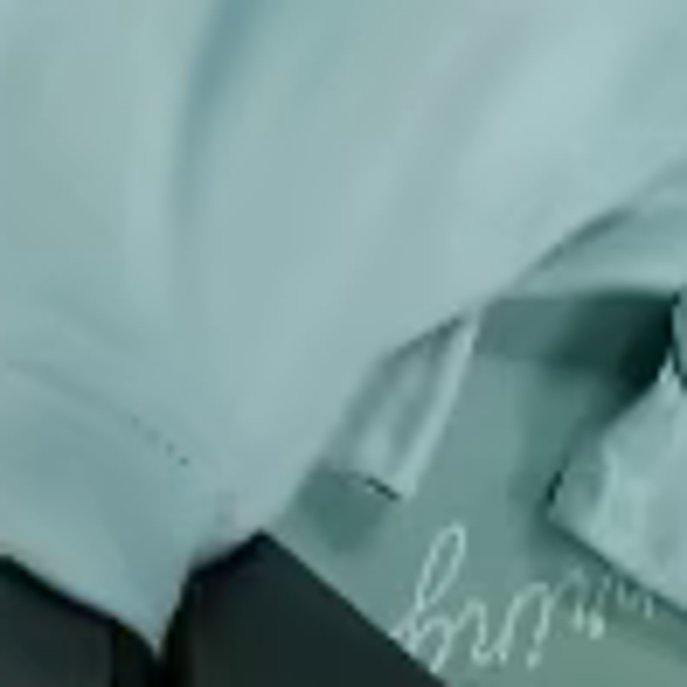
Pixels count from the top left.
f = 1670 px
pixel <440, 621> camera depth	0.43 meters
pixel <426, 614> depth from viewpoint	0.43 meters
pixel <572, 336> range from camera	0.45 meters
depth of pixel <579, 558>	0.45 meters
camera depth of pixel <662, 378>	0.46 meters
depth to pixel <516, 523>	0.44 meters
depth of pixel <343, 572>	0.42 meters
